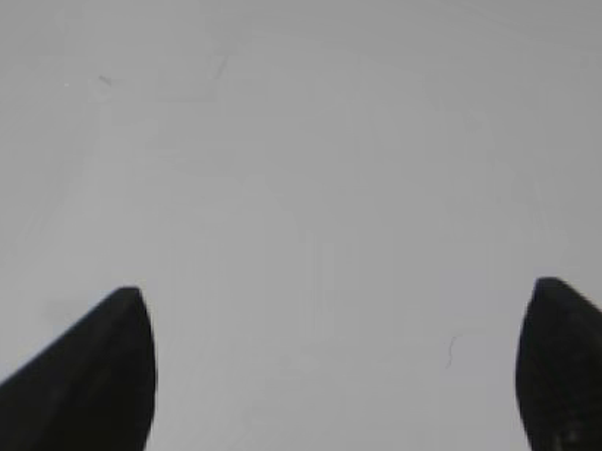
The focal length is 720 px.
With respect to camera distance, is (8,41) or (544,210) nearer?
(544,210)

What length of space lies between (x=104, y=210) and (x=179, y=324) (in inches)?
3.15

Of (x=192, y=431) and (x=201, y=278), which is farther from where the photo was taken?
(x=201, y=278)

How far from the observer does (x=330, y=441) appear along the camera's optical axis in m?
0.32

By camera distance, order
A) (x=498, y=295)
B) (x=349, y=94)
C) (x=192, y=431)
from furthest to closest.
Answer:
(x=349, y=94)
(x=498, y=295)
(x=192, y=431)

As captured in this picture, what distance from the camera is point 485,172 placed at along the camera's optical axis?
41.1 cm

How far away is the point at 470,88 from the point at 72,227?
0.25 m

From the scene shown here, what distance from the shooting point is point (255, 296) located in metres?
0.36

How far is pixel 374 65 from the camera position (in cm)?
45.9

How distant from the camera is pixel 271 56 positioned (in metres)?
0.46

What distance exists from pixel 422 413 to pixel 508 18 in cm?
29.7

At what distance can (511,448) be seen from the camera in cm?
32.0

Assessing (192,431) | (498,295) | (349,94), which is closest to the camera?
(192,431)

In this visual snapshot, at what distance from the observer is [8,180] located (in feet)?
1.30

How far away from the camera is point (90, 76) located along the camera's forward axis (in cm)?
44.2

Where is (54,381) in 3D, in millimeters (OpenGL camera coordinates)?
(-29, -19, -90)

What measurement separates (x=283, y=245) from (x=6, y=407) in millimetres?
294

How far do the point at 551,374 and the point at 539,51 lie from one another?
0.41m

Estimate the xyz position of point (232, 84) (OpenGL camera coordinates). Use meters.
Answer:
(-0.042, 0.087, -0.444)

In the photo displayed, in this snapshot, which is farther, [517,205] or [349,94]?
[349,94]

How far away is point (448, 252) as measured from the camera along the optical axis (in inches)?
14.90

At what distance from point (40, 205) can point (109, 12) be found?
0.517ft

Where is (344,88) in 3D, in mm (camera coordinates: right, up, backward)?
(27, 86, -445)
